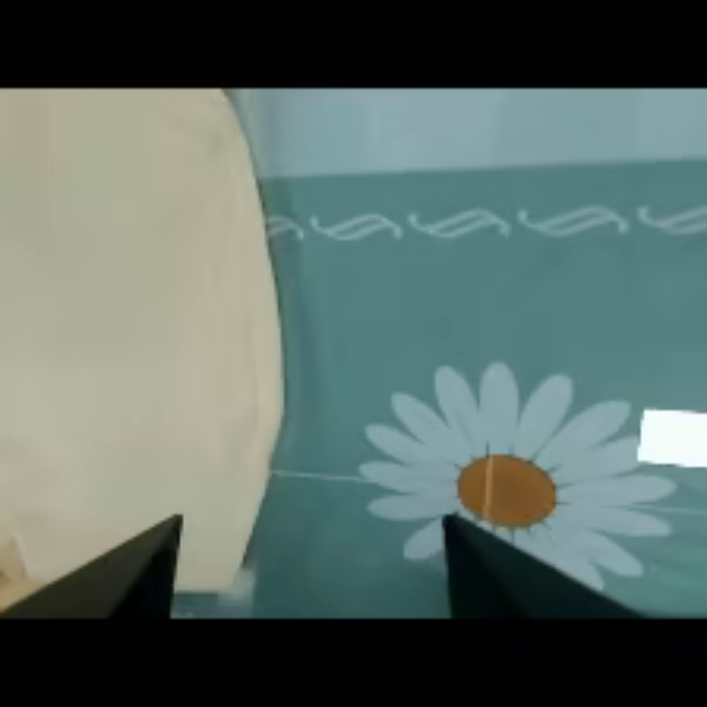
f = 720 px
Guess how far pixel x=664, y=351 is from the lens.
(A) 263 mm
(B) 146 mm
(A)
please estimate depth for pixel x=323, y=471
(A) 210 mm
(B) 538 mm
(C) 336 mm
(C)
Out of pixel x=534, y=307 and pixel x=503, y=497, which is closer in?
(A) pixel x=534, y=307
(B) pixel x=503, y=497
(A)
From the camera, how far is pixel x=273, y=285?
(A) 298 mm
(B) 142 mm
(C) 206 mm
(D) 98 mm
(A)
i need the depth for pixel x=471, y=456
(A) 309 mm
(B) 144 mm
(A)
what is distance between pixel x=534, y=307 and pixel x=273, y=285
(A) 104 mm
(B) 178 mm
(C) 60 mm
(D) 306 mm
(A)
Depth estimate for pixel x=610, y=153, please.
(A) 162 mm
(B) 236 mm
(B)
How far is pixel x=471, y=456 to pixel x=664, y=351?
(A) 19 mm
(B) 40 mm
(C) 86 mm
(C)
